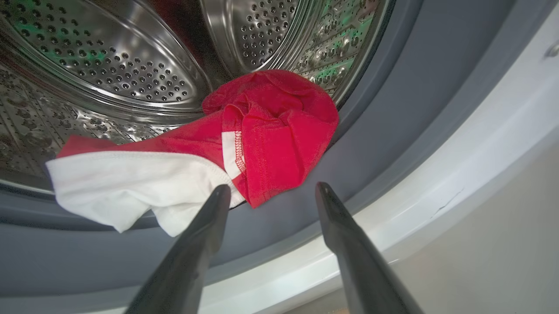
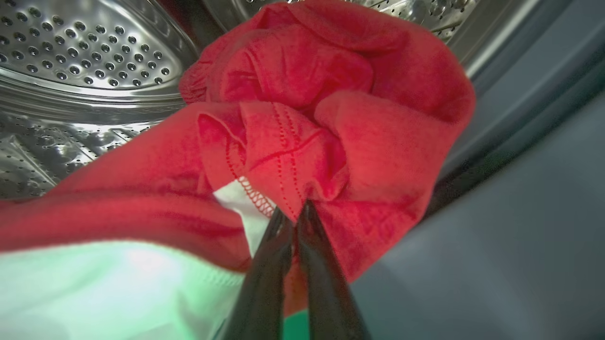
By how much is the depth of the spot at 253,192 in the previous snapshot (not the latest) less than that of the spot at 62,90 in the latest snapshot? 8.6 cm
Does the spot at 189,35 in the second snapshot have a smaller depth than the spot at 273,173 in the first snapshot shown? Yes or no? no
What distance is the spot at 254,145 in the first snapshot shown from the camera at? 17.0 cm
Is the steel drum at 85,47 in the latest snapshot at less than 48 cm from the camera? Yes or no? yes
